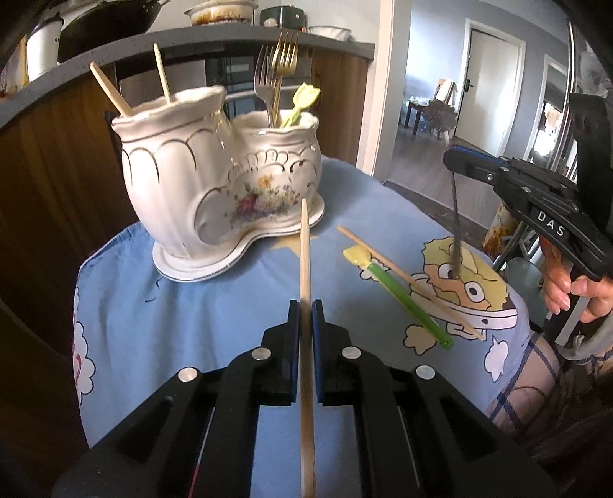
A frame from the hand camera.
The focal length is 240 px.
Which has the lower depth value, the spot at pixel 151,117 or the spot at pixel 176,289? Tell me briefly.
the spot at pixel 151,117
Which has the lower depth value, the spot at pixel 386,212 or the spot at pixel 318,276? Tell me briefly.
the spot at pixel 318,276
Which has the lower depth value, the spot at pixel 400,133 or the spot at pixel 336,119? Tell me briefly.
the spot at pixel 336,119
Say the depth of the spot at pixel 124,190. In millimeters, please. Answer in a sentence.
It's about 376 millimetres away.
